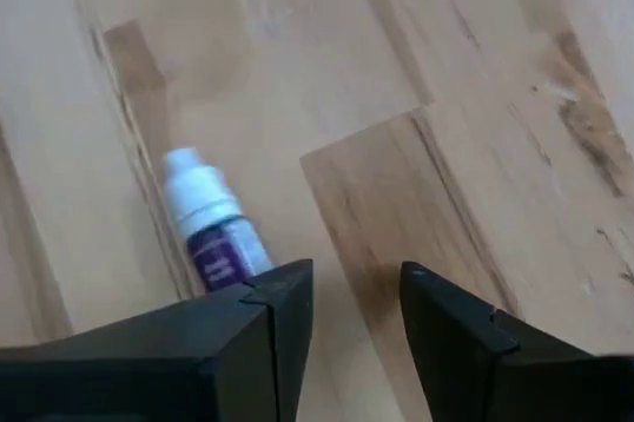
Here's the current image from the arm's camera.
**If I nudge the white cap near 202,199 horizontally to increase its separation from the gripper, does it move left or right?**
Left

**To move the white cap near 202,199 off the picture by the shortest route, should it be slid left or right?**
Left

